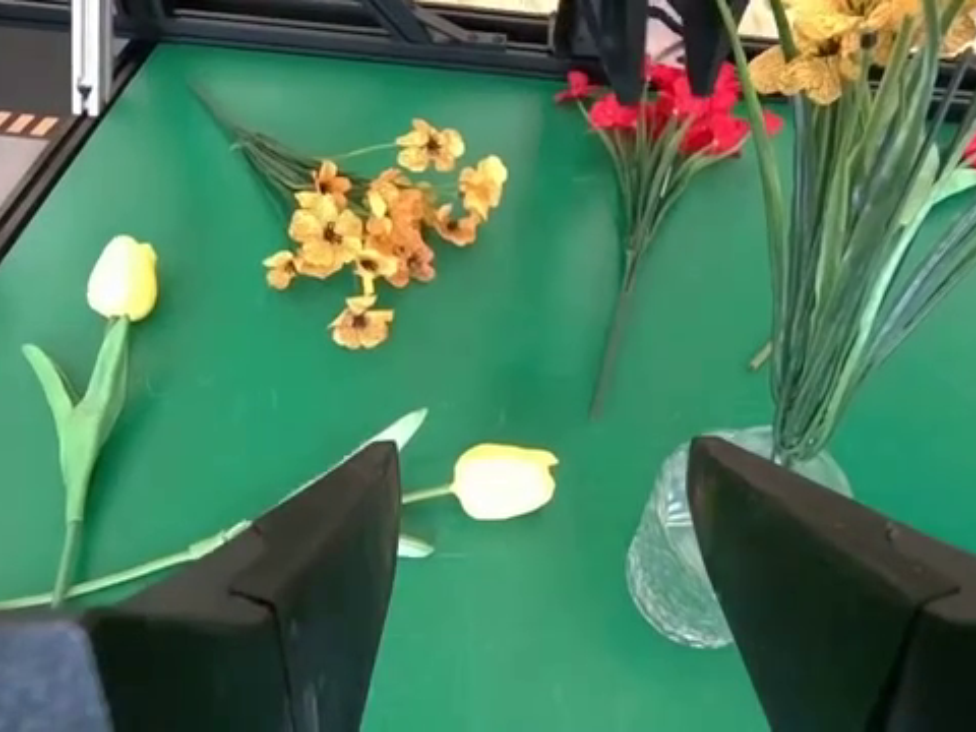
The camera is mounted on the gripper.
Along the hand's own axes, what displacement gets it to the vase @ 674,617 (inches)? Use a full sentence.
The fingertips will meet the vase @ 674,617 after a gripper-frame move of 2.9 in right, 5.5 in down and 4.8 in forward.

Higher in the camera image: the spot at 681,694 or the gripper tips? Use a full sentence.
In the camera image, the gripper tips appear higher than the spot at 681,694.

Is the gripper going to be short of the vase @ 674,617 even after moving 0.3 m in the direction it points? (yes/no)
no

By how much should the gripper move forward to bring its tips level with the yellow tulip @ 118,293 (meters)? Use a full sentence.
The approach-axis offset between the TCP and the yellow tulip @ 118,293 is 0.242 m.

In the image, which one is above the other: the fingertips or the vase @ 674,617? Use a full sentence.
The fingertips appear above the vase @ 674,617 in the image.

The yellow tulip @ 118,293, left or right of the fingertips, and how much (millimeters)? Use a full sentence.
Lining my fingers up with the yellow tulip @ 118,293 takes a sideways move of 199 mm left.

